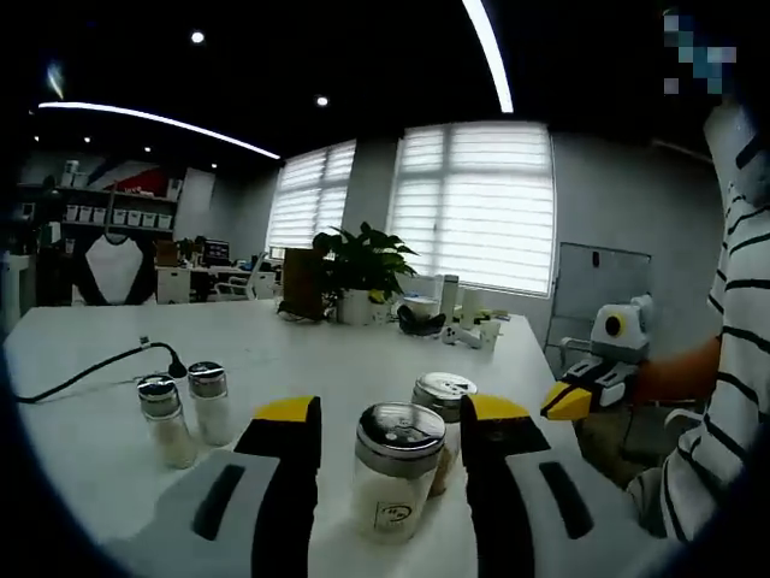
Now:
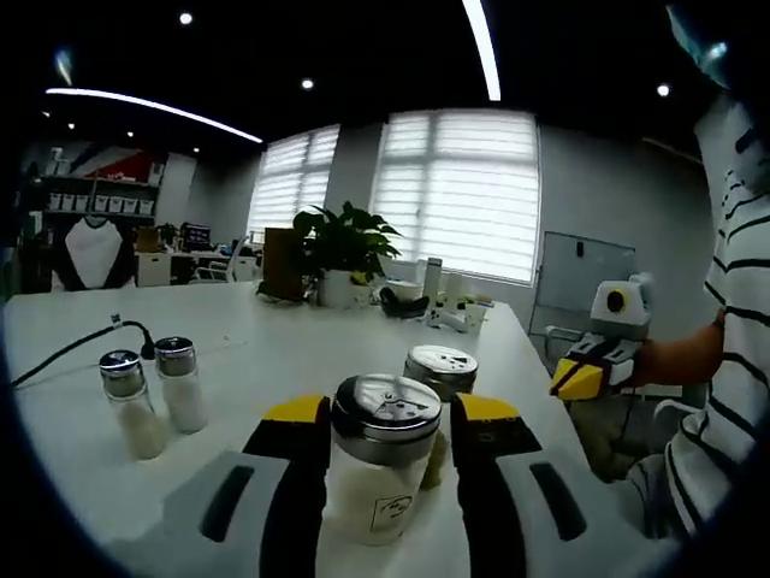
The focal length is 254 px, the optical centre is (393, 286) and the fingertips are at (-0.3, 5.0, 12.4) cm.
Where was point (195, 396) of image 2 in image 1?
[225, 415]
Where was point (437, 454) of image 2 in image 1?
[442, 466]
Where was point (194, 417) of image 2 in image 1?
[223, 432]
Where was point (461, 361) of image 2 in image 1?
[462, 388]
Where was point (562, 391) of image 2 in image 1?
[551, 413]
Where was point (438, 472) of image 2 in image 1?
[443, 482]
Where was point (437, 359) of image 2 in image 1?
[441, 386]
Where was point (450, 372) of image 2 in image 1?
[452, 399]
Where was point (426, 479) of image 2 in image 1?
[433, 489]
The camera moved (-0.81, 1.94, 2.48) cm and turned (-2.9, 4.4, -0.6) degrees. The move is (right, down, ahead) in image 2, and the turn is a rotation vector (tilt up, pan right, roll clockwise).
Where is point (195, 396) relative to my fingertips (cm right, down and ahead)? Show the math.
Match in image 1: (225, 415)
Lens distortion: too large to triangulate
Depth by eye ≈ 16.6 cm
Right of the camera ≈ -18.5 cm
Down from the camera ≈ 10.3 cm
Offset = (right, down, depth) - fingertips = (-18.5, 10.3, 16.6) - (-0.3, 5.0, 12.4) = (-18.2, 5.3, 4.2) cm
Would closing now pinch that exact spot? no
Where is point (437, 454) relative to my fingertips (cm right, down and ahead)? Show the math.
Match in image 1: (442, 466)
Lens distortion: too large to triangulate
Depth by eye ≈ 16.0 cm
Right of the camera ≈ 3.4 cm
Down from the camera ≈ 12.8 cm
Offset = (right, down, depth) - fingertips = (3.4, 12.8, 16.0) - (-0.3, 5.0, 12.4) = (3.7, 7.8, 3.6) cm
Would closing now pinch that exact spot? no
